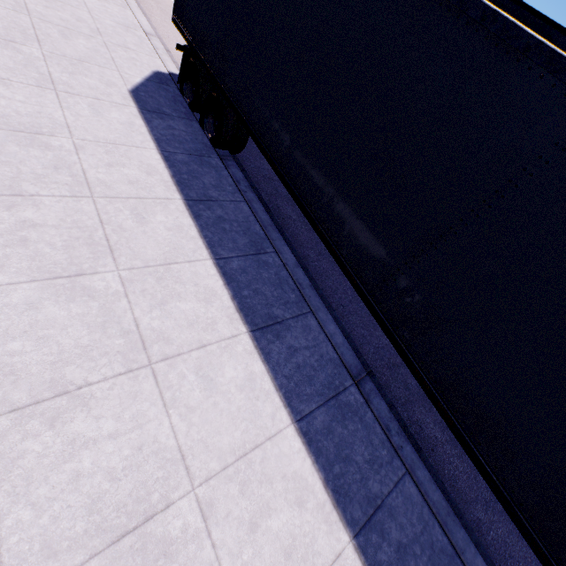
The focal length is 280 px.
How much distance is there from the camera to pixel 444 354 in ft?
10.4

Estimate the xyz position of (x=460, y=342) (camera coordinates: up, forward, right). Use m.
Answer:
(-0.64, 3.02, 1.89)

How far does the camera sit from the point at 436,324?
317 cm

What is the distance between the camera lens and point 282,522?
9.09 feet

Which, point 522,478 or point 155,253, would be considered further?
point 155,253

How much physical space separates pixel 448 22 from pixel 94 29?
25.3ft

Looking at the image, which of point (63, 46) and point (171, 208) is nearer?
point (171, 208)

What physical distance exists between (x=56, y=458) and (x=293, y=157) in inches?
174

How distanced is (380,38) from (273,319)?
3.59 meters

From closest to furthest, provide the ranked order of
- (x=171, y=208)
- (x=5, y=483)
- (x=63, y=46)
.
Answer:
(x=5, y=483)
(x=171, y=208)
(x=63, y=46)

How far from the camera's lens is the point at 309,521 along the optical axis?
2.88 m

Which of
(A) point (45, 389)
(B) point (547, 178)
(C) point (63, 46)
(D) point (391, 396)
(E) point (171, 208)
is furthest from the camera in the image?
(C) point (63, 46)

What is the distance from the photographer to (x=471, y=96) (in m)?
2.59

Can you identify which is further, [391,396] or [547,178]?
[391,396]

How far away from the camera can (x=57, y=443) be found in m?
2.34

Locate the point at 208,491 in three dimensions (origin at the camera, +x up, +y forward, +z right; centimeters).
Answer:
(-193, 263, -69)

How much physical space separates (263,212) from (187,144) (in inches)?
80.8

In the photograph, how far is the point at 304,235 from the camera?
20.4 ft

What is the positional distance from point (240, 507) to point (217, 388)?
3.66 feet

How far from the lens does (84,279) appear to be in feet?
10.4

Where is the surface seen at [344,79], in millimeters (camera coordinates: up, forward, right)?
(2524, 3504, 761)

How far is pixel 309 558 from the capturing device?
2.71 metres

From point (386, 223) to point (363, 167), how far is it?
29.9 inches
